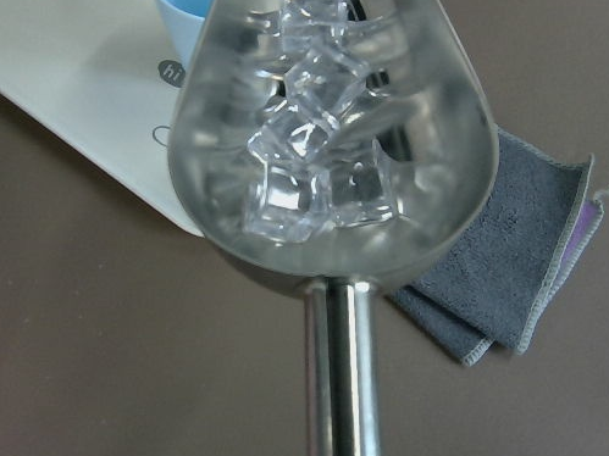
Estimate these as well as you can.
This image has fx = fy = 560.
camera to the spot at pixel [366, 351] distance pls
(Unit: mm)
106
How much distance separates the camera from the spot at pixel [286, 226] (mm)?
126
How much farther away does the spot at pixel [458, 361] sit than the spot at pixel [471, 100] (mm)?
153
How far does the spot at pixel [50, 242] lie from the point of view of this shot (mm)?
320
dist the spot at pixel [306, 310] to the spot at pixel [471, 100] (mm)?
88
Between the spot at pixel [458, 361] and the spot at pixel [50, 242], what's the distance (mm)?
240
